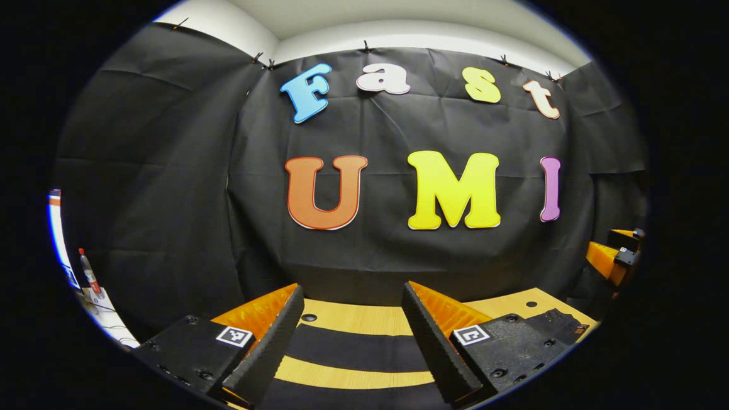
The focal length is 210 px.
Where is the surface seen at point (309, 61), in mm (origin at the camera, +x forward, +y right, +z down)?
(768, -279, -859)

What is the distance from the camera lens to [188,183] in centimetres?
54.9

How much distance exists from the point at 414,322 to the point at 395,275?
57.9cm

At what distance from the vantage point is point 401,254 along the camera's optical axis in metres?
0.650

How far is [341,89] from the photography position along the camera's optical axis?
73.5 cm

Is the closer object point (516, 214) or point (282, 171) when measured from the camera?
point (516, 214)

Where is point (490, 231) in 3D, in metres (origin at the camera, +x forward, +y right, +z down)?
(0.596, 0.441, 0.104)

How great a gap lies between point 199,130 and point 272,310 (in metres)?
0.891

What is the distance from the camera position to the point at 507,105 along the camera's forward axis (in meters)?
0.612

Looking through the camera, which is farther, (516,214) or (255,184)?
(255,184)

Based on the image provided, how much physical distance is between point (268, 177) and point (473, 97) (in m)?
0.936

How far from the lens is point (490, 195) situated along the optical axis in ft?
1.982

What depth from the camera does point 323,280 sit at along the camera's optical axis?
0.682 metres

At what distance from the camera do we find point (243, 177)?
28.34 inches

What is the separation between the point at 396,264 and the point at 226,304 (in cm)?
74.4

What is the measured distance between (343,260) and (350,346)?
33.9 centimetres

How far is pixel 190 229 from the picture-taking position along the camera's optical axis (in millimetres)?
550

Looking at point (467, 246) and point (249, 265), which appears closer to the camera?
point (467, 246)

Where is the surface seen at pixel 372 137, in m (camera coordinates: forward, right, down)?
(0.694, 0.031, -0.279)

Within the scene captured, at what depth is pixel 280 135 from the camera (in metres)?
0.762

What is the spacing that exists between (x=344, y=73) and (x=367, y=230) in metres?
0.797
